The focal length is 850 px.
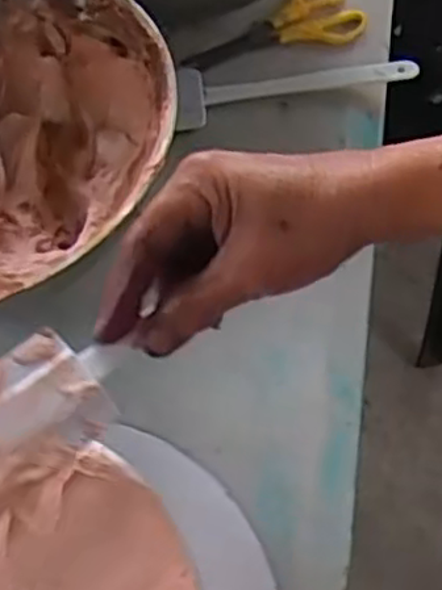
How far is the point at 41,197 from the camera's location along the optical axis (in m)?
0.522

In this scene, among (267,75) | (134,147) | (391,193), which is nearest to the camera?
(391,193)

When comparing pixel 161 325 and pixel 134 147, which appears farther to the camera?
pixel 134 147

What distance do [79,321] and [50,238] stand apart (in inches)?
1.98

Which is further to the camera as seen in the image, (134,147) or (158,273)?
(134,147)

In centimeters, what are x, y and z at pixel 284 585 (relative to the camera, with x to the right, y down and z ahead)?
(3.2, 14.5, 42.8)

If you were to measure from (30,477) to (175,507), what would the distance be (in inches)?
4.60

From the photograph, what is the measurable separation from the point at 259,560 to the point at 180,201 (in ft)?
0.628

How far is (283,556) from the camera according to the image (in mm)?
434

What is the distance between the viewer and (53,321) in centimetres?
50.3

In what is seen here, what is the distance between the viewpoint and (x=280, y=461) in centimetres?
45.6

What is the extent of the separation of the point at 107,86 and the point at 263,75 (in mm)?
111

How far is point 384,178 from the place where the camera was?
1.127ft

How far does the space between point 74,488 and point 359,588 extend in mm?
839

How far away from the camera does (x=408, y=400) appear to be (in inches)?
48.71

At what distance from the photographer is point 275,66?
57.8cm

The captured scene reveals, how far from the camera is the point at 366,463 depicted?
1181 millimetres

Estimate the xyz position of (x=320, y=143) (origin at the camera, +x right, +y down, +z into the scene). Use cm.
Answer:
(6.6, -10.1, 56.1)

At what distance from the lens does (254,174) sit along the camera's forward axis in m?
0.352

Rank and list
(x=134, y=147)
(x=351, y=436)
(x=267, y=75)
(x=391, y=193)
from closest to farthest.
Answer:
(x=391, y=193) < (x=351, y=436) < (x=134, y=147) < (x=267, y=75)

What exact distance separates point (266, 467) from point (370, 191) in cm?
17.9

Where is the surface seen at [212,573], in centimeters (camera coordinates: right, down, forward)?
(-0.3, 13.7, 42.7)

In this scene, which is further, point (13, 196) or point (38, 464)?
point (13, 196)
